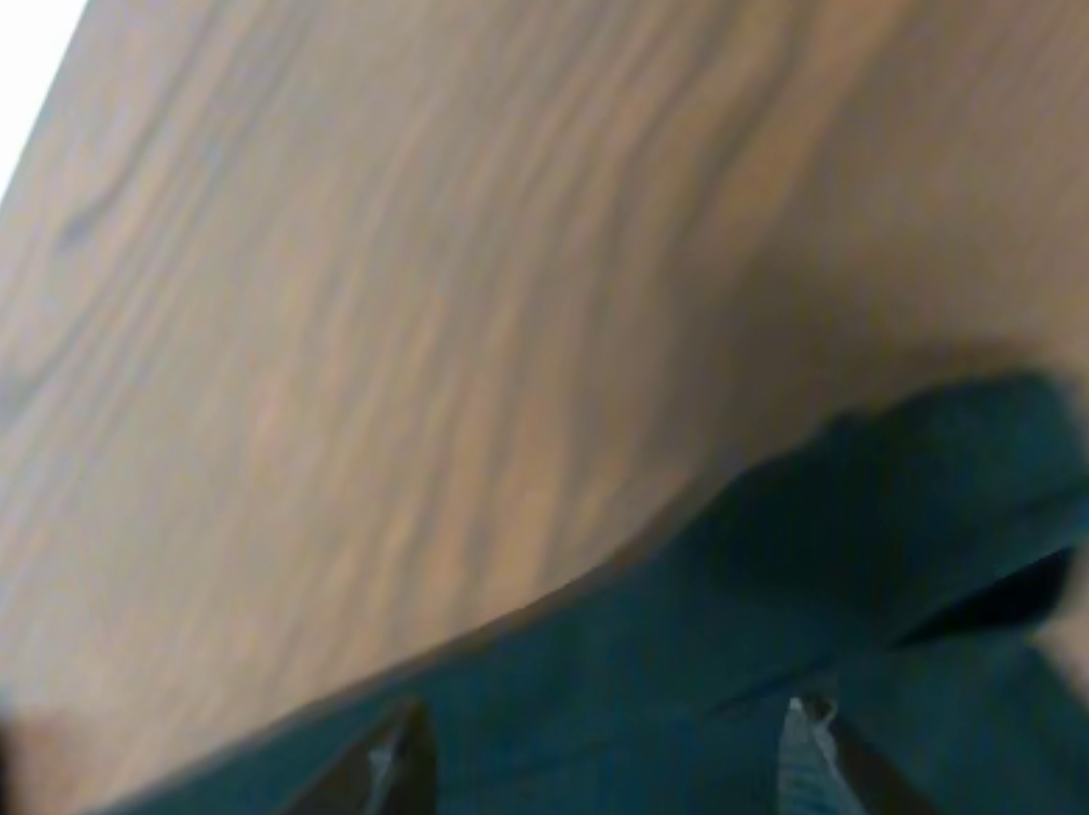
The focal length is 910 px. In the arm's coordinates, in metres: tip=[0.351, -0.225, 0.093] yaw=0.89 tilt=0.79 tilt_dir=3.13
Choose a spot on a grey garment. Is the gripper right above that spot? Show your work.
Grey garment: pixel (827, 590)
Where the gripper would land: (880, 681)
Error right in the picture ≈ -0.009 m
Error up in the picture ≈ 0.018 m
Picture right, in the arm's axes = (cos(yaw), sin(yaw)) = (cos(0.89), sin(0.89)) = (0.629, 0.777)
Picture up, in the arm's axes = (-sin(yaw), cos(yaw)) = (-0.777, 0.629)
Move = error right × picture right + error up × picture up = -0.009 × (0.629, 0.777) + 0.018 × (-0.777, 0.629) = (-0.020, 0.004) m
New position = tip + move = (0.351, -0.225) + (-0.020, 0.004) = (0.331, -0.221) m
Length of the move = √((-0.020)² + 0.004²) = 0.02040 m
Lined up (within 0.02 m)? 0.02040 ≥ 0.02, so no
